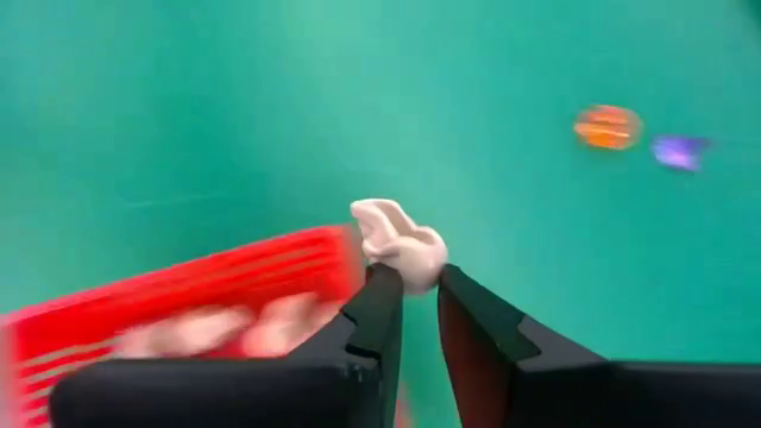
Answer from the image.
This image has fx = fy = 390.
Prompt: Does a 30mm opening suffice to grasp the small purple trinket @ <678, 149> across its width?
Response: Yep

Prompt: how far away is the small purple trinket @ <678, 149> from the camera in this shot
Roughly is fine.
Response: Around 8in

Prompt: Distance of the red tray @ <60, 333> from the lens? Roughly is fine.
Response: Around 6in

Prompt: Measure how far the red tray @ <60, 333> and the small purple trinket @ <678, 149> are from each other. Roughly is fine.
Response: Around 13in

